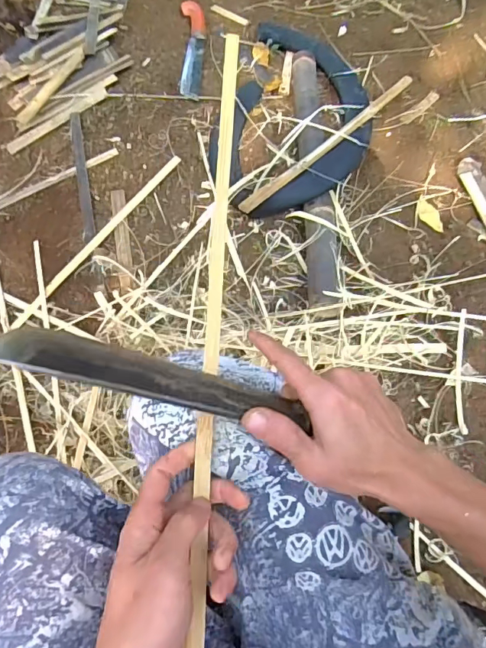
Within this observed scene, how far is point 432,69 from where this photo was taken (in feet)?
3.969

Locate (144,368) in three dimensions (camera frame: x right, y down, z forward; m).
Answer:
(-0.064, 0.029, 0.292)

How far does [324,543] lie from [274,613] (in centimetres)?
7.7

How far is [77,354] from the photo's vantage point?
0.894ft

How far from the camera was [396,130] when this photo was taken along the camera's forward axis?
1103 mm

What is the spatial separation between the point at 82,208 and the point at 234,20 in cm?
77.9

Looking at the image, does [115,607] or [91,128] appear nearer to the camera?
[115,607]

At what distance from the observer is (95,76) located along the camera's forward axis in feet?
3.428

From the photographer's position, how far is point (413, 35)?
129.3cm

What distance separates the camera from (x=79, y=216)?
3.135 ft

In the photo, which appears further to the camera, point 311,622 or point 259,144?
point 259,144

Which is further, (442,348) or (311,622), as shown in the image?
(442,348)

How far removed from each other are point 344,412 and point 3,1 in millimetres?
1238

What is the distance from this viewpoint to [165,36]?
3.903ft

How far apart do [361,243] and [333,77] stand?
0.526 m

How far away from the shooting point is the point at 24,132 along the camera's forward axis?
1.011m

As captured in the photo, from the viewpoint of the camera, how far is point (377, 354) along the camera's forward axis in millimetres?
843

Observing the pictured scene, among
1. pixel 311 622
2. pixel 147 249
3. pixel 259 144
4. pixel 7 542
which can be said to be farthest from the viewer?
pixel 259 144

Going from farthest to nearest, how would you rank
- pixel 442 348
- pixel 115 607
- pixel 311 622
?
pixel 442 348
pixel 311 622
pixel 115 607

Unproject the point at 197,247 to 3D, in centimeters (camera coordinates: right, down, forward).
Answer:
(-9.3, -15.6, 93.1)

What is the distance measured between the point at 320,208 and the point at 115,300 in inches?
17.81

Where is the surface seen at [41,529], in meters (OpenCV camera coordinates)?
(-0.138, 0.141, 0.310)

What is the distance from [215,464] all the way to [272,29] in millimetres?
1255
